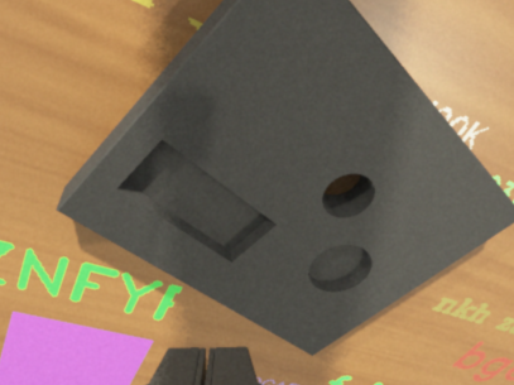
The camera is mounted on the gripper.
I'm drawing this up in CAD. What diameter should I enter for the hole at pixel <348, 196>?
0.015 metres
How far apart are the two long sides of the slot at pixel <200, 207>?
0.019 metres
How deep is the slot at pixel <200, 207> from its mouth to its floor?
0.005 metres
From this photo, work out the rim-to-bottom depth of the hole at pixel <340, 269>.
0.004 metres
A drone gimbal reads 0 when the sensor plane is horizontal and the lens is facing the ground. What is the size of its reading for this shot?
35°
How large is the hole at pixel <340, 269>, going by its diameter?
0.020 metres
